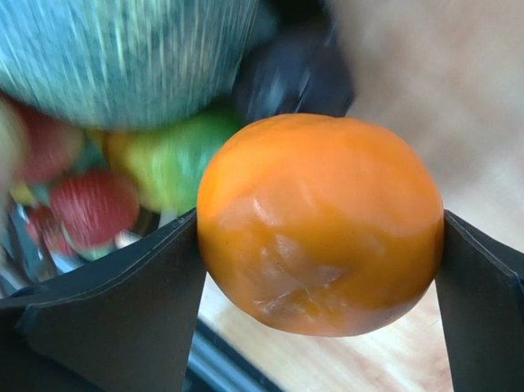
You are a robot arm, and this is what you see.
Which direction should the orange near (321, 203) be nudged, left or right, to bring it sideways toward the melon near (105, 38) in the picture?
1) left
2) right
1
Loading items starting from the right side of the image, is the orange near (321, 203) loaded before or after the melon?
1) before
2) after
1
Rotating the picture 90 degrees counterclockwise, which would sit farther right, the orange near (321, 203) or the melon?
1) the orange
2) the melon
1
